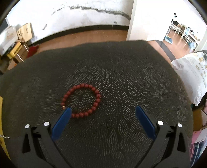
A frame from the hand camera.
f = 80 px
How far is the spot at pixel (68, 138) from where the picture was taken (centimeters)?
9.9 centimeters
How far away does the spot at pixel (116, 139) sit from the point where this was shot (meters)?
0.102 meters
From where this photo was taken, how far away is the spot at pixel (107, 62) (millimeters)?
173 millimeters
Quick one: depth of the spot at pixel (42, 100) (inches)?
5.0 inches
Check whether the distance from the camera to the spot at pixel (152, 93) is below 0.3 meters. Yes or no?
yes
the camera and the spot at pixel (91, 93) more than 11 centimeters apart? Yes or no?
yes
